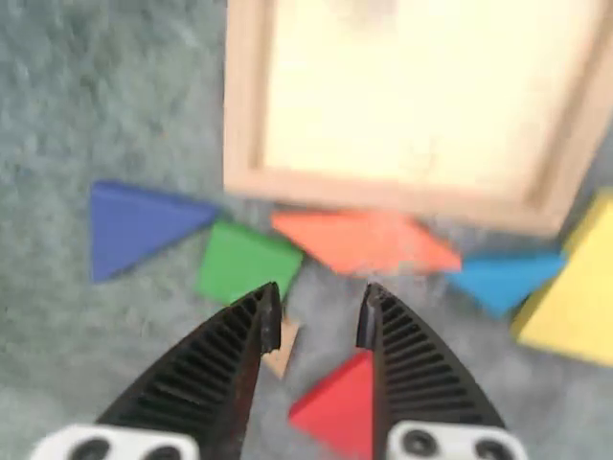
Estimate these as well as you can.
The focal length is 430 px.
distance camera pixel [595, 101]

137mm.

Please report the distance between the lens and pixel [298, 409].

Its depth is about 212mm.

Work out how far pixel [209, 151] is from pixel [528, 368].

I'd say 171mm.

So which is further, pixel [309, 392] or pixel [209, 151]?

Pixel [309, 392] is farther.

